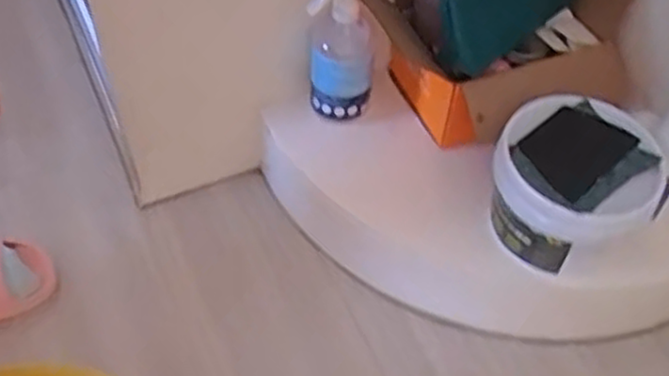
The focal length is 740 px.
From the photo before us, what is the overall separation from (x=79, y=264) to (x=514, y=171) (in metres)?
0.556

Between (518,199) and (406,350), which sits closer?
(518,199)

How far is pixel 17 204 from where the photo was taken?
1011mm

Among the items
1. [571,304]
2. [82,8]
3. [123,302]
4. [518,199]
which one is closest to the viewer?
[518,199]

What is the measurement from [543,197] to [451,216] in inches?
5.80

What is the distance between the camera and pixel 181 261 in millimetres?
955

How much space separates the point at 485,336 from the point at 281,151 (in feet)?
1.076

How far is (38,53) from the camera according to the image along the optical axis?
1234 mm

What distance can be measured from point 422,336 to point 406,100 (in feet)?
0.973

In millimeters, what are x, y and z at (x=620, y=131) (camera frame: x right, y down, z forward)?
(301, -60, 778)

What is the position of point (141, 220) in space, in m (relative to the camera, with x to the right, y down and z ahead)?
(-0.257, 0.042, 0.993)

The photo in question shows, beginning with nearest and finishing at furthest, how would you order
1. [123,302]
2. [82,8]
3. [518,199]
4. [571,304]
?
[518,199]
[571,304]
[123,302]
[82,8]

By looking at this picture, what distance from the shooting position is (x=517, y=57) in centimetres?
84.4

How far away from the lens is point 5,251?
2.939ft

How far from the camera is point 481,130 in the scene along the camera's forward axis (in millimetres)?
826

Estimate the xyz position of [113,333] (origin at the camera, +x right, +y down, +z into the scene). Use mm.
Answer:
(-263, 172, 892)

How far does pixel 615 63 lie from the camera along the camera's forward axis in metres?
0.831

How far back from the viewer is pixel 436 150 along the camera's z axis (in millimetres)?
907

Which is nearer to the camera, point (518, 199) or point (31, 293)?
point (518, 199)

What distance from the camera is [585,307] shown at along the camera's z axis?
2.694ft

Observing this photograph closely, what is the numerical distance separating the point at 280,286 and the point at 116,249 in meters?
0.222

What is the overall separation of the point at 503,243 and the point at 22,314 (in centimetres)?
56.6
